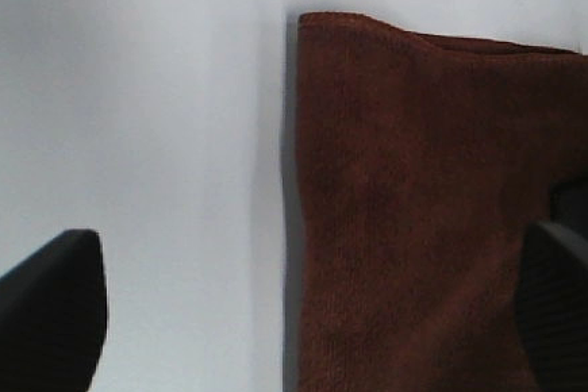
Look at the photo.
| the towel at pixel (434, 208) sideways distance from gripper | 5.2 centimeters right |
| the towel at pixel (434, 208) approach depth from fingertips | 13.0 centimeters |
